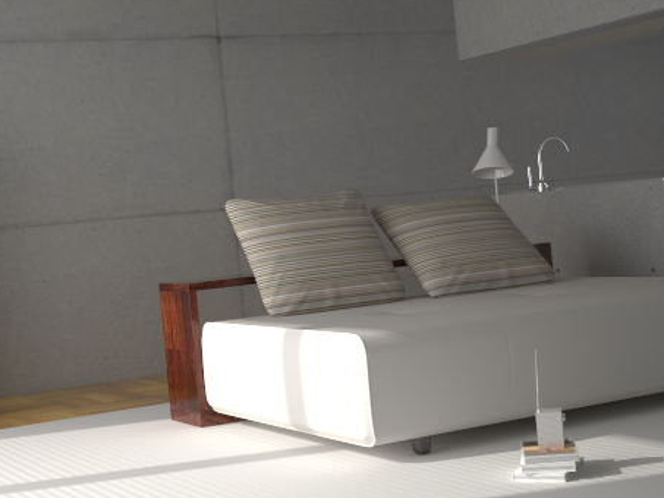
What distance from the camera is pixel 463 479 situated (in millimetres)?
4716

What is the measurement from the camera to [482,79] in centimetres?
1020

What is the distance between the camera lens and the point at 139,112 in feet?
28.9

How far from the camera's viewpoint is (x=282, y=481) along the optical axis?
4.96 meters

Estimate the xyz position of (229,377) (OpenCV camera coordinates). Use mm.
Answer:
(-486, 604, 6115)

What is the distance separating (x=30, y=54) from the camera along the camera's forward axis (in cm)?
845

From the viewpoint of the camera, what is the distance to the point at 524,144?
10.4 metres

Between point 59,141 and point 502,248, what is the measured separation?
326 centimetres

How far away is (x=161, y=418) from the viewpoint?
6836 mm

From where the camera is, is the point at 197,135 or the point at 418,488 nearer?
the point at 418,488

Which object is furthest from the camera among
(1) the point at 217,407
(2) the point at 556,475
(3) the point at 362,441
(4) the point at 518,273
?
(4) the point at 518,273

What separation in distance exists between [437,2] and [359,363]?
5542mm

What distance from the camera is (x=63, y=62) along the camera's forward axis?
8.55 meters

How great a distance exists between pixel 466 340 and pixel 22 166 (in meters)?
4.18

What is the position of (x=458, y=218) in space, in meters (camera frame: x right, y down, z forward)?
(0.67, -0.16, 6.93)

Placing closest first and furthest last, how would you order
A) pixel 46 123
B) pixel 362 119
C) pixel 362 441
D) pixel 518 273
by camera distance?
pixel 362 441
pixel 518 273
pixel 46 123
pixel 362 119

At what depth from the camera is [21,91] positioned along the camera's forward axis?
8413mm

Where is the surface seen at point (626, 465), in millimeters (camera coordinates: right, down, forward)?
(1058, 777, 4740)

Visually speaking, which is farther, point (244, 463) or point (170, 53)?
point (170, 53)

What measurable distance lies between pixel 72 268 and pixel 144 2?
75.0 inches

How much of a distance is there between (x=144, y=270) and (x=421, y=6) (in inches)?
119

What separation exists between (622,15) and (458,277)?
2042 millimetres

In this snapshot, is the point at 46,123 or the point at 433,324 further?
the point at 46,123
